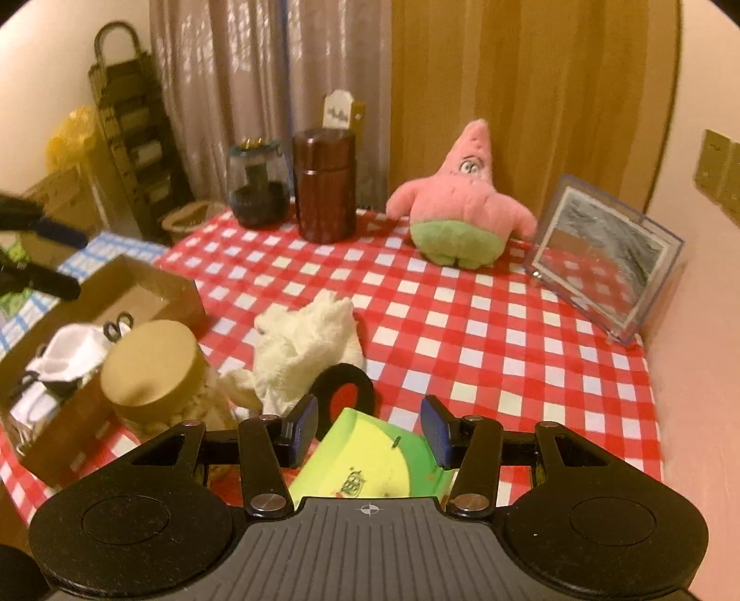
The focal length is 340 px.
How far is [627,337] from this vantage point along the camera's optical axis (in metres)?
0.394

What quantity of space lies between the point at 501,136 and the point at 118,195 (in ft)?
6.932

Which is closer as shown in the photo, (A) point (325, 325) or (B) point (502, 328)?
(A) point (325, 325)

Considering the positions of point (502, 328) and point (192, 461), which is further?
point (502, 328)

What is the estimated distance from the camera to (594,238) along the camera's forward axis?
1.381ft

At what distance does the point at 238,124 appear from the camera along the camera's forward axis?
1588mm

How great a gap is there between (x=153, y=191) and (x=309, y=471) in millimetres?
2376

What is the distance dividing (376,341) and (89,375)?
1.180 ft

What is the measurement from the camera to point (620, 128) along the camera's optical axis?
400 mm

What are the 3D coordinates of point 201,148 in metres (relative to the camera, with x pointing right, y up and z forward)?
(-1.065, 1.084, 1.800)

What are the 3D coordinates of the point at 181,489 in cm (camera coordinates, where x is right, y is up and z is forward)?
(-3.6, -3.3, 5.3)

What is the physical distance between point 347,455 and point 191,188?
2.429 metres

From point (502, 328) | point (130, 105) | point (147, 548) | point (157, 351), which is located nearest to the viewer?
point (147, 548)

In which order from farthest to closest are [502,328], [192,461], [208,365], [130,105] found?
[130,105] → [502,328] → [208,365] → [192,461]

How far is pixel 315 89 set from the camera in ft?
4.428

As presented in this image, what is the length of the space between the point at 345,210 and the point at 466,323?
0.970 feet

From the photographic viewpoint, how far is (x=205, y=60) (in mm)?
1338

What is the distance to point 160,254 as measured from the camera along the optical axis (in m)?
1.120

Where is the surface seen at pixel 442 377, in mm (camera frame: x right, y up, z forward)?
(83, -66, 387)

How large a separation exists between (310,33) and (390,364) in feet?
5.174

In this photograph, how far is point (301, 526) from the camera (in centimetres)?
4.9

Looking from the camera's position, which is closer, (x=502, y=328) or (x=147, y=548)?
(x=147, y=548)

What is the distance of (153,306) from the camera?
1.561 ft
